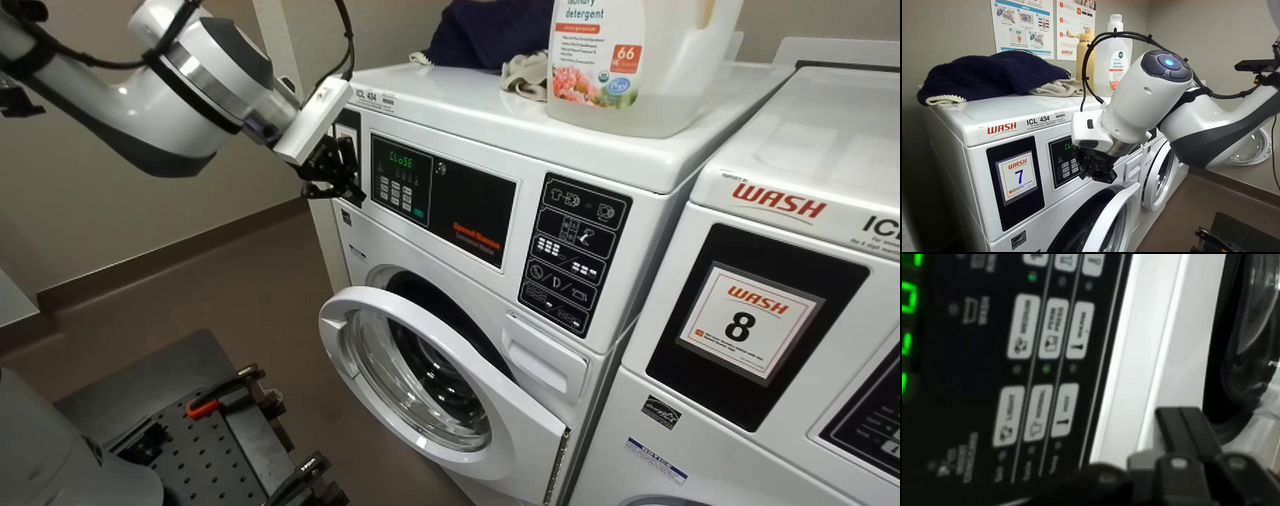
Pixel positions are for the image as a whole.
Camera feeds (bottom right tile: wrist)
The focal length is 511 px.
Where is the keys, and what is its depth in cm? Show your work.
Location: (1051, 327)
Edge pixels: (1048, 359), (1059, 299)
Size in the image = sqrt((1059 - 1048)**2 + (359 - 299)**2) = 61 px
Physical size ~ 2.4 cm
Distance = focal length * physical size / size in the image = 511 * 2.4 / 61 = 20.1 cm
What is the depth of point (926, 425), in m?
0.168
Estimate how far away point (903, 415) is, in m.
0.160
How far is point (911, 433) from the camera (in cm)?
16.4
